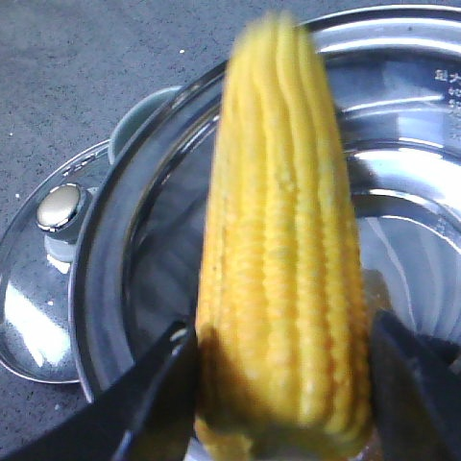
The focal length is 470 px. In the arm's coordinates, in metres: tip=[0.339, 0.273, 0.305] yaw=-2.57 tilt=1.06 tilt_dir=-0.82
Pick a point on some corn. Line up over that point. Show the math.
Corn: pixel (281, 321)
Going straight down, the gripper lands at: (283, 348)
Gap right in the image ≈ 0.005 m
Gap up in the image ≈ -0.001 m
Image right, in the arm's axes = (cos(yaw), sin(yaw)) = (cos(-2.57), sin(-2.57)) = (-0.841, -0.541)
Image up, in the arm's axes = (-sin(yaw), cos(yaw)) = (0.541, -0.841)
Move = gap right · image right + gap up · image up = 0.005 · (-0.841, -0.541) + (-0.001) · (0.541, -0.841) = (-0.005, -0.002) m
New position = tip + move = (0.339, 0.273) + (-0.005, -0.002) = (0.334, 0.271) m
Length of the move = √((-0.005)² + (-0.002)²) = 0.005 m
Lined up to begin with (within 0.02 m)? 0.005 < 0.02, so yes
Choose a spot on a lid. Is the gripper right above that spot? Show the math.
Lid: pixel (25, 309)
Going straight down, the gripper lands at: (283, 348)
Gap right in the image ≈ -0.260 m
Gap up in the image ≈ 0.135 m
Image right, in the arm's axes = (cos(yaw), sin(yaw)) = (cos(-2.57), sin(-2.57)) = (-0.841, -0.541)
Image up, in the arm's axes = (-sin(yaw), cos(yaw)) = (0.541, -0.841)
Move = gap right · image right + gap up · image up = -0.260 · (-0.841, -0.541) + 0.135 · (0.541, -0.841) = (0.292, 0.027) m
New position = tip + move = (0.339, 0.273) + (0.292, 0.027) = (0.631, 0.300) m
Length of the move = √(0.292² + 0.027²) = 0.293 m
Lined up (within 0.02 m)? 0.293 ≥ 0.02, so no
